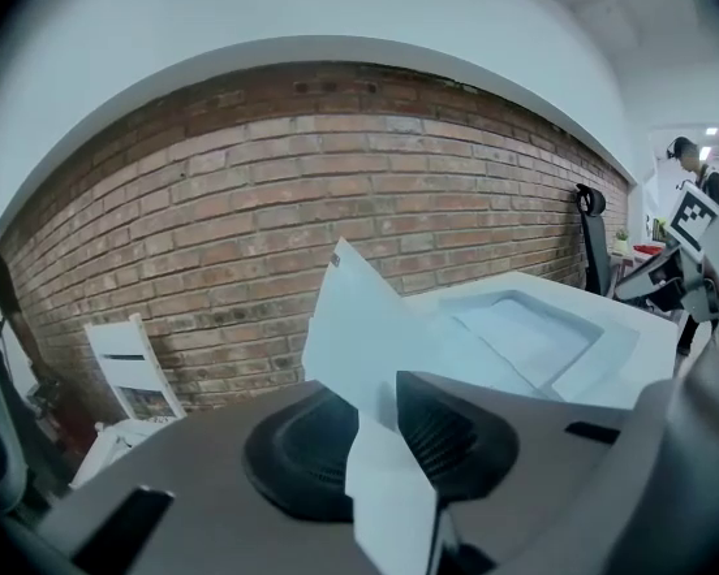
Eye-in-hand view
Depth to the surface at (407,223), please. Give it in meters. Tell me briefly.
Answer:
It's roughly 0.525 m from the lens.
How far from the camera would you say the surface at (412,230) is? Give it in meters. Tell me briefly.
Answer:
Depth: 0.535 m.
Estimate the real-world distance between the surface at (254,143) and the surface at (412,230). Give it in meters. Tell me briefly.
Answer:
My estimate is 0.483 m.
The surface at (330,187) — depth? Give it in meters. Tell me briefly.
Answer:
0.462 m, roughly.
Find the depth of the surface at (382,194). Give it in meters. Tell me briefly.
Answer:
Looks like 0.491 m.
